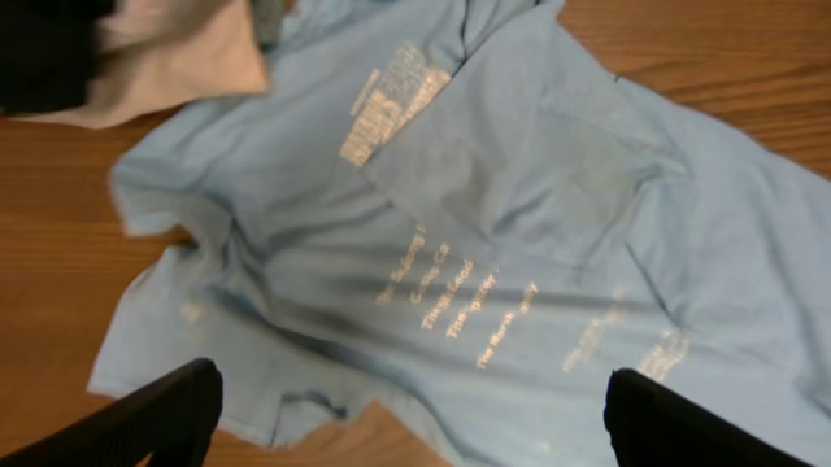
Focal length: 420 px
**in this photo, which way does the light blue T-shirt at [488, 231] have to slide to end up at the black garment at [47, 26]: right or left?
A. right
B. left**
B

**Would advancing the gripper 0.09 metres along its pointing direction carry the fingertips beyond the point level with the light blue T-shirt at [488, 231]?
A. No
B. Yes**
A

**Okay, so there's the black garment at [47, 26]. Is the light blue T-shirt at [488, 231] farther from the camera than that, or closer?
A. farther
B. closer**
A

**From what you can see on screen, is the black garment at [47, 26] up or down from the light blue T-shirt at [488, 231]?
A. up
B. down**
A

